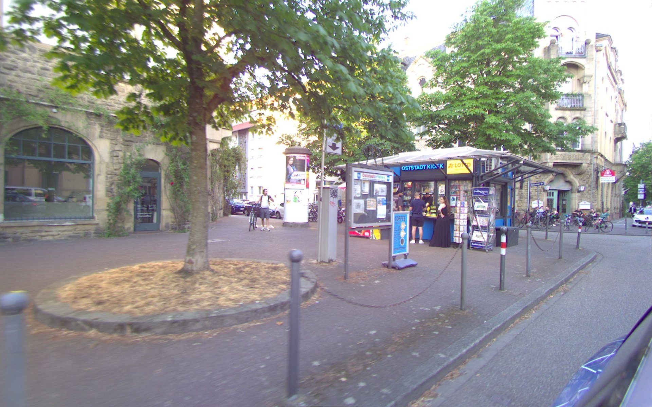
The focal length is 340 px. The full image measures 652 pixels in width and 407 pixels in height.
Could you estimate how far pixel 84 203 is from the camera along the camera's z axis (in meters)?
13.2

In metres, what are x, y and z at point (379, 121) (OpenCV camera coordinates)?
(0.88, -1.16, 5.17)

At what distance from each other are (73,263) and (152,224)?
589cm

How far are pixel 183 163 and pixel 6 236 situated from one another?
5.53 metres

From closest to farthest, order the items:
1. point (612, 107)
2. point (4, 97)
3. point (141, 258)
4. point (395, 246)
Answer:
point (395, 246) < point (141, 258) < point (4, 97) < point (612, 107)

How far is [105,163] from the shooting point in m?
11.5

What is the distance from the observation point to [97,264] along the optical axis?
274 inches

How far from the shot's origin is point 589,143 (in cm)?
2412

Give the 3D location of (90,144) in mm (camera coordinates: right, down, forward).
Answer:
(-7730, -1764, 11260)

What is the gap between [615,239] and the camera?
48.3 feet

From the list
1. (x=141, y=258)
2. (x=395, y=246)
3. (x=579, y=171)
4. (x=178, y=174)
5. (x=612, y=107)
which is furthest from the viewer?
(x=612, y=107)

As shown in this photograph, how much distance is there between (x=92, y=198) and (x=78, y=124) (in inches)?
92.2

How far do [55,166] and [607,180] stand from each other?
3687cm

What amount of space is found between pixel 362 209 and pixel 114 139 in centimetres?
977

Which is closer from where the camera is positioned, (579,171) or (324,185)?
(324,185)

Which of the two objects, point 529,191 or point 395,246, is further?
point 529,191

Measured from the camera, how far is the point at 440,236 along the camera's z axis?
10416 mm

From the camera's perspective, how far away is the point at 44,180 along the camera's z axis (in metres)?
14.2

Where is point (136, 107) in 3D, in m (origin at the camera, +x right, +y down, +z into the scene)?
(-3.24, -1.56, 5.91)

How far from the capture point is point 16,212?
11761mm

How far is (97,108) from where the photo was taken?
11.2m

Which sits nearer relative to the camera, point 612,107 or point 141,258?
point 141,258

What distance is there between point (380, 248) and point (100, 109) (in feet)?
33.2
